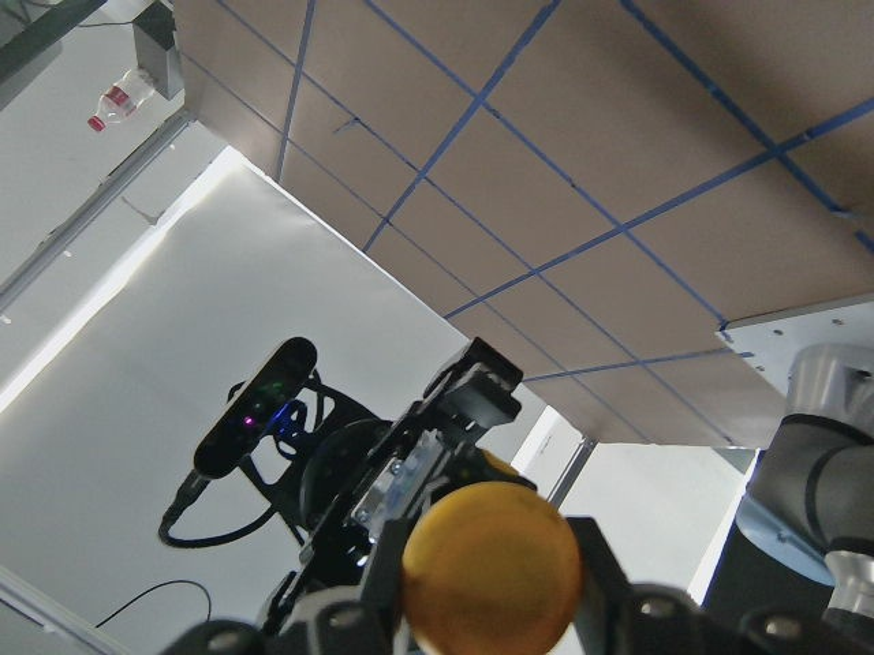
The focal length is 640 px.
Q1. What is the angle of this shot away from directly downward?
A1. 73°

